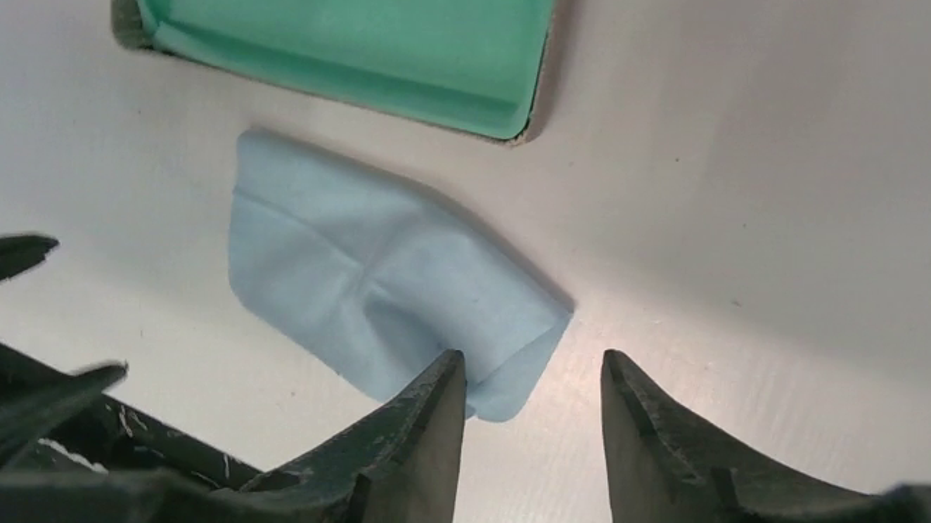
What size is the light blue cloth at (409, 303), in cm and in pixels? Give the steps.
Physical span: about 13.5 cm
Edges: (234, 196), (536, 381)
Span in the image = sqrt((536 - 234)^2 + (381 - 196)^2) = 354 px
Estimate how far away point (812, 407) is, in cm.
18.2
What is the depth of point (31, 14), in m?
0.244
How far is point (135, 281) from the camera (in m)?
0.260
